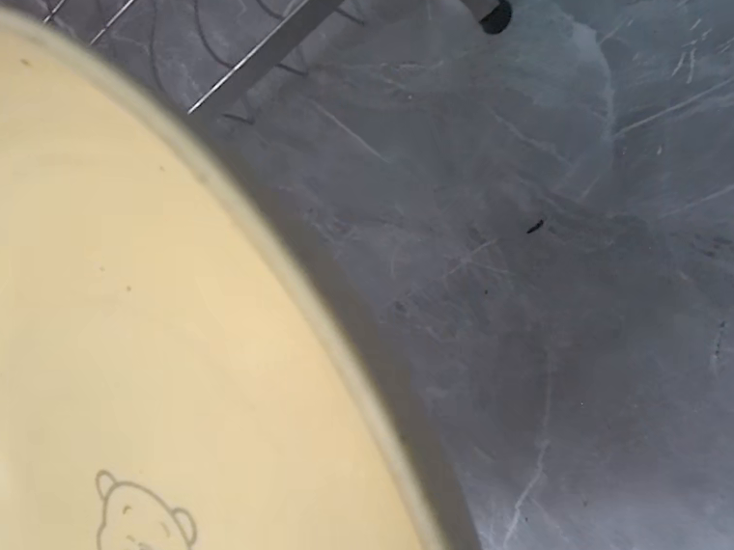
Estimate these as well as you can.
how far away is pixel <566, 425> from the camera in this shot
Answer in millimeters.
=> around 261 mm
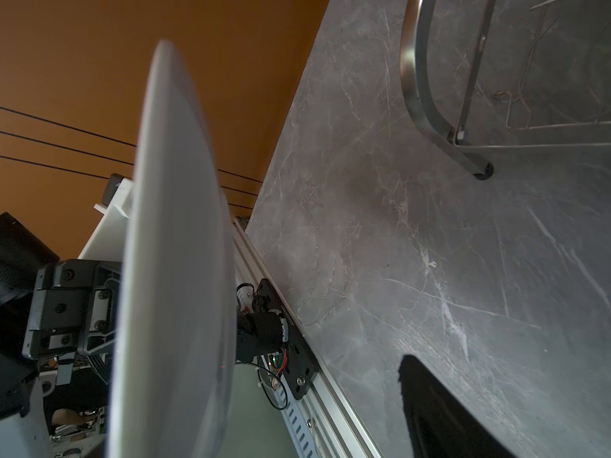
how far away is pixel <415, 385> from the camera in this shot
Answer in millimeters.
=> around 85 mm
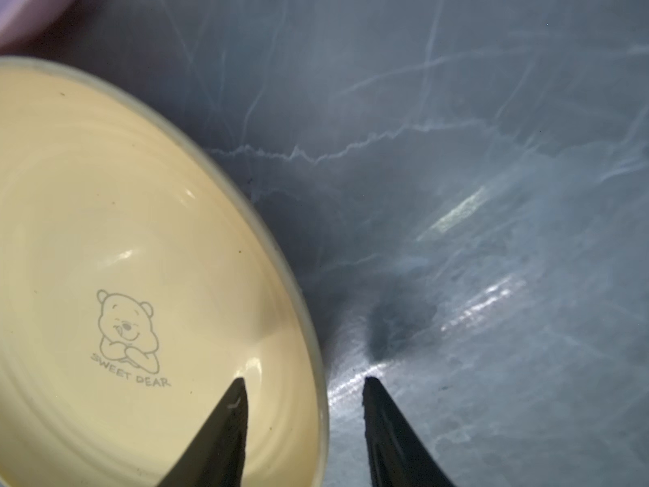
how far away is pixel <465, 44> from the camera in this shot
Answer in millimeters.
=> around 77 mm
